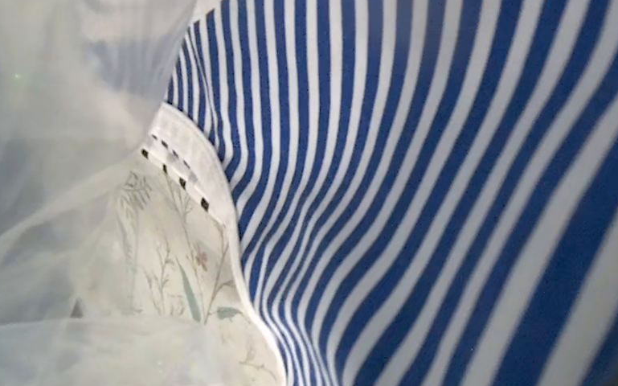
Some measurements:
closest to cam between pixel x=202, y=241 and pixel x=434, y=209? Pixel x=434, y=209.
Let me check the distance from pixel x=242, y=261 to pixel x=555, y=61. 16.5 cm.
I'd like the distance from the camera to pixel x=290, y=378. 22.2 cm.
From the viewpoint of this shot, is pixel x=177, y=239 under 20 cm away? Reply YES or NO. NO.
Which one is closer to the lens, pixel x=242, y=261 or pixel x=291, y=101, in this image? Pixel x=291, y=101.
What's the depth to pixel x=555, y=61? 9.9 cm.
